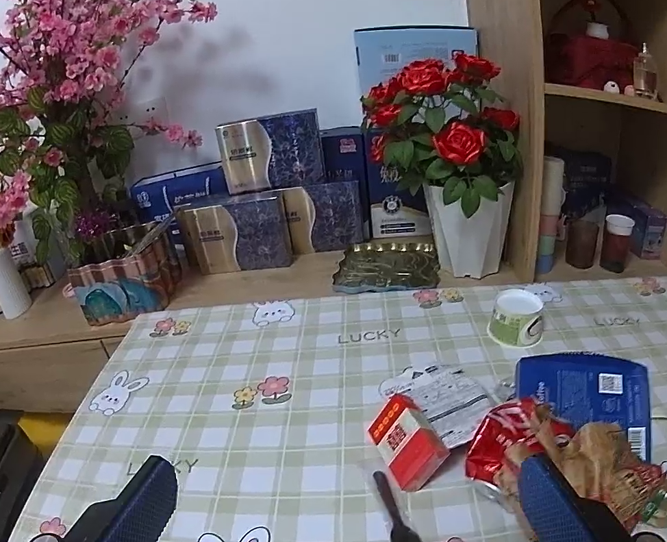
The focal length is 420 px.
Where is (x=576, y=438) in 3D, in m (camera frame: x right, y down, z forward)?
(0.201, 0.131, 0.285)

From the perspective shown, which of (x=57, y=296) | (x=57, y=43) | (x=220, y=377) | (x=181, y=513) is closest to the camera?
(x=181, y=513)

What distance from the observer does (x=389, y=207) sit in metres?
0.974

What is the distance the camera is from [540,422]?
0.919 feet

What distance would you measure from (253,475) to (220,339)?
283 millimetres

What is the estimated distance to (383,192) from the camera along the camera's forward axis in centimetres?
95.7

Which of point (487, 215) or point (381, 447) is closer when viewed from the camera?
point (381, 447)

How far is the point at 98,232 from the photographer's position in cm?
96.1

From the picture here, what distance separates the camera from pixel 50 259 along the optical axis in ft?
3.516

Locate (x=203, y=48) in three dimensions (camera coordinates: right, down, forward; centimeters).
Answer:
(-32.1, -56.4, 91.4)

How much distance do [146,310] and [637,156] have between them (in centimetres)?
121.2

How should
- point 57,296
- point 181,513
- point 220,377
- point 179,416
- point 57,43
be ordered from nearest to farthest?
1. point 181,513
2. point 179,416
3. point 220,377
4. point 57,43
5. point 57,296

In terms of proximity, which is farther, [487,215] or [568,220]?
[568,220]

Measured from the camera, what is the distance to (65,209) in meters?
0.922

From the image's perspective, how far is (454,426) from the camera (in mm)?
392

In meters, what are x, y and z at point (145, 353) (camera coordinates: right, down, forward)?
(-0.312, 0.127, 0.639)

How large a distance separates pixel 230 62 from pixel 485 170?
2.174ft

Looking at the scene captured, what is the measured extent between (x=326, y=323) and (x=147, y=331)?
328mm

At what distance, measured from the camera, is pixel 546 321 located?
0.594 metres

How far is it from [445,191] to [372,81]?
1.263 feet

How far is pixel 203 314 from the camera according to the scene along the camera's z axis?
28.68 inches

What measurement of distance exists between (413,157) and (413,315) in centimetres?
26.1

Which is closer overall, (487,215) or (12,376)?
(487,215)
